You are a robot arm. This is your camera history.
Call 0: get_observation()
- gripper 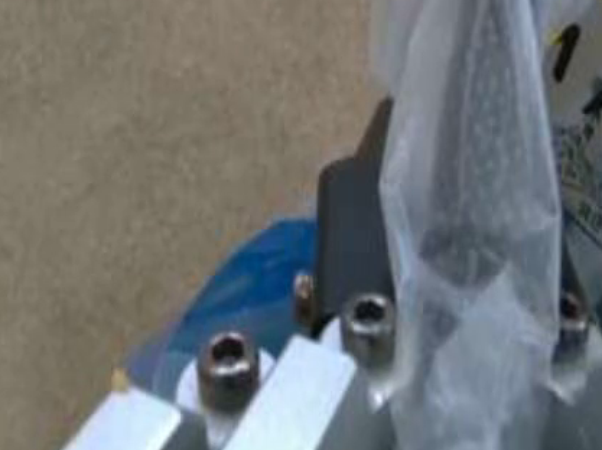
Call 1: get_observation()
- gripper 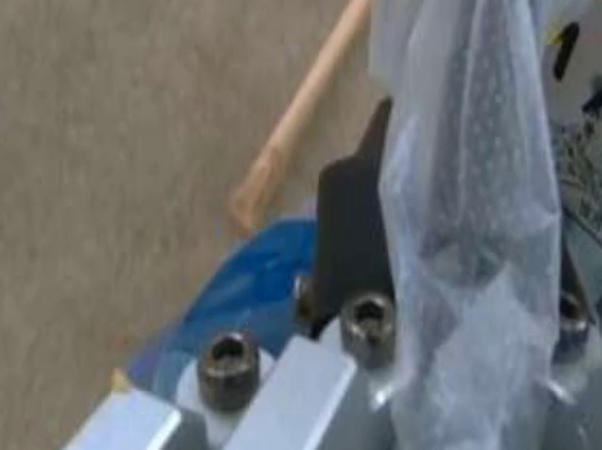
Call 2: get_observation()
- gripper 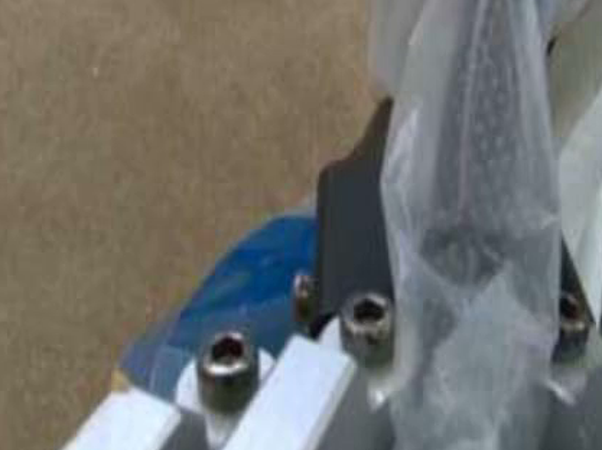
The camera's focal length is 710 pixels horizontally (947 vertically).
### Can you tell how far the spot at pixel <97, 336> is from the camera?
~19.0 in

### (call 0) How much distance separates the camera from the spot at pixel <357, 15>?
~24.3 in

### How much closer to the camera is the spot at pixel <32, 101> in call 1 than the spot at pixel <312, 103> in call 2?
4.5 in

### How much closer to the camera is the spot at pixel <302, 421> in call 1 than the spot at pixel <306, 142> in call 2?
18.9 in

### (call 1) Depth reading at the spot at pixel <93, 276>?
~17.5 in

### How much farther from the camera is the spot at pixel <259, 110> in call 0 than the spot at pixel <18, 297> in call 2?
3.3 in

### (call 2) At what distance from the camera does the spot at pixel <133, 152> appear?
~20.8 in

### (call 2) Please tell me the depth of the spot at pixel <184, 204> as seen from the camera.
~20.6 in

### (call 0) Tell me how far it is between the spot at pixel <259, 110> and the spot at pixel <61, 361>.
~8.0 in

